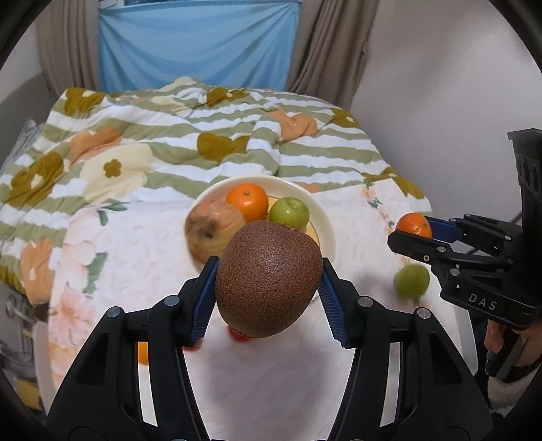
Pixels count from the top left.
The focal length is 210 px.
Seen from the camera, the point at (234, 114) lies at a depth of 32.9 in.
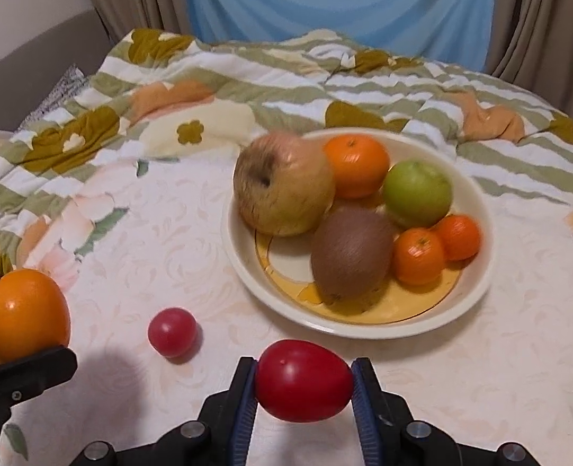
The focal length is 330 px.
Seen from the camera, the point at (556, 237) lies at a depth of 9.0 in.
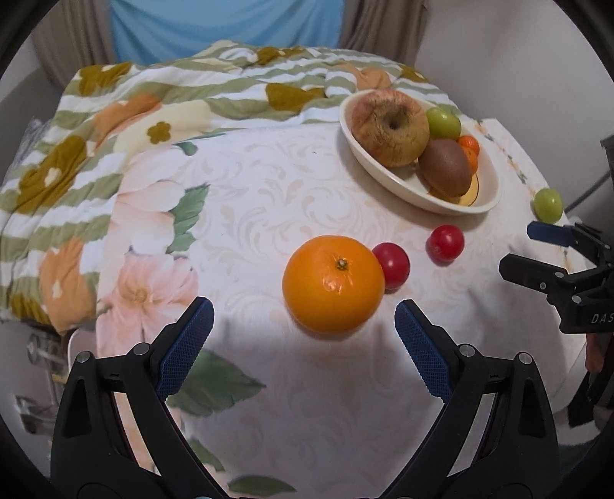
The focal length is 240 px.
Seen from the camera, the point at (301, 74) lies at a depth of 27.2 in.
